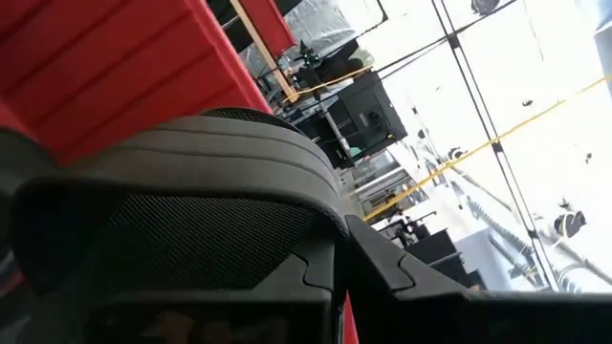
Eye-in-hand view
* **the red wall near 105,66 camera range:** 26 cm
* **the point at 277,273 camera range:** 6 cm
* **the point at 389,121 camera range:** 241 cm
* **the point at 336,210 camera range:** 9 cm
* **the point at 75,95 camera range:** 26 cm
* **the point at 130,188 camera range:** 8 cm
